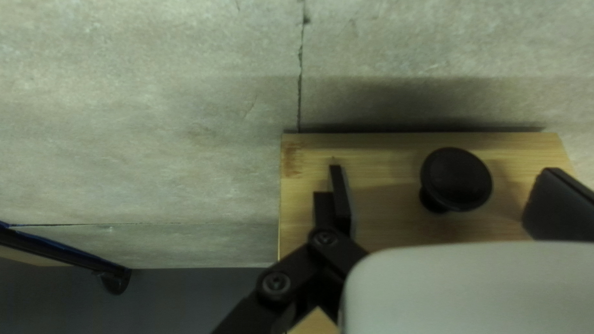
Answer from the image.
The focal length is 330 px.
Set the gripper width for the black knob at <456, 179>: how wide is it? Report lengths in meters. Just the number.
0.032

